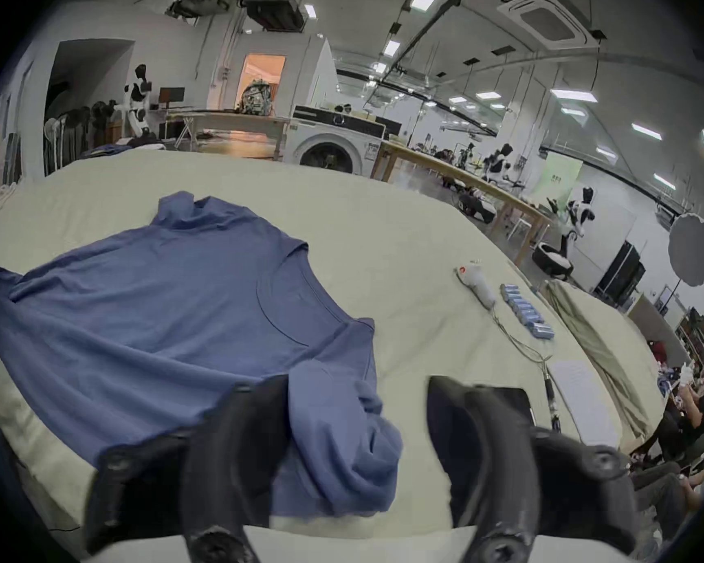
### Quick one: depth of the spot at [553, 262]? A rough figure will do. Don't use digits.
two thousand five hundred seventy-six millimetres

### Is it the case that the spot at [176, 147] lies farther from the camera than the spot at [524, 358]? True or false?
true

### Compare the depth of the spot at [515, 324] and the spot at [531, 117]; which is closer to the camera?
the spot at [515, 324]

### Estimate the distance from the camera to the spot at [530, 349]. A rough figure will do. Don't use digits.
three hundred seventeen millimetres

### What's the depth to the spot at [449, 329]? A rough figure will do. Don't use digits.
three hundred twenty millimetres

